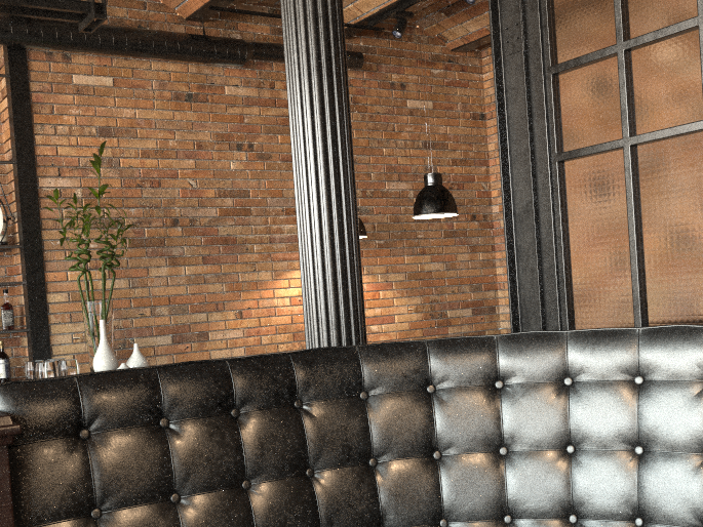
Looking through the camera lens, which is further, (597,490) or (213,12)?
(213,12)

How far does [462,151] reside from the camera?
8376mm

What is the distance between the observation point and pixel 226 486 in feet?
7.00

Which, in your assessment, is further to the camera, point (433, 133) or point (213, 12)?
point (433, 133)

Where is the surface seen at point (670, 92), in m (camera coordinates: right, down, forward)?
(0.97, -0.52, 2.76)

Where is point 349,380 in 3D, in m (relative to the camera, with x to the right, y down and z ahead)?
(-0.01, 0.30, 2.35)

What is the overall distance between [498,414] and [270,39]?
5583 mm

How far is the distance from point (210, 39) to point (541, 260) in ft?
14.2

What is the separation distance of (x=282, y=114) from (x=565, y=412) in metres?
5.46

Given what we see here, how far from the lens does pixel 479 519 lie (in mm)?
2293

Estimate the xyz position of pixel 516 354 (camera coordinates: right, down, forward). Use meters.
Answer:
(0.43, 0.24, 2.36)

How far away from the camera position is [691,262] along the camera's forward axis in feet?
8.88

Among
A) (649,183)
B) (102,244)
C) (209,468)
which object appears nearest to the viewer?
(209,468)

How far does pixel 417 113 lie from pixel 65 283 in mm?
3400

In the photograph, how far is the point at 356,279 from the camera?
2.93 meters

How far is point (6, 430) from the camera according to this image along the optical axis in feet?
5.84

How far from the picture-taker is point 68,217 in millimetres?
6460

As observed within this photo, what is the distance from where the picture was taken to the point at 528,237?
330 cm

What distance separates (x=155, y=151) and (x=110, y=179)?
1.34ft

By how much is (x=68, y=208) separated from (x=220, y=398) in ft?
15.3

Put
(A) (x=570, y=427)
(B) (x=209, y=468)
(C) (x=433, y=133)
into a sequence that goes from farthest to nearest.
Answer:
(C) (x=433, y=133) → (A) (x=570, y=427) → (B) (x=209, y=468)

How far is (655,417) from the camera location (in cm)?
217

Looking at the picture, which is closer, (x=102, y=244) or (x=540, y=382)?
(x=540, y=382)
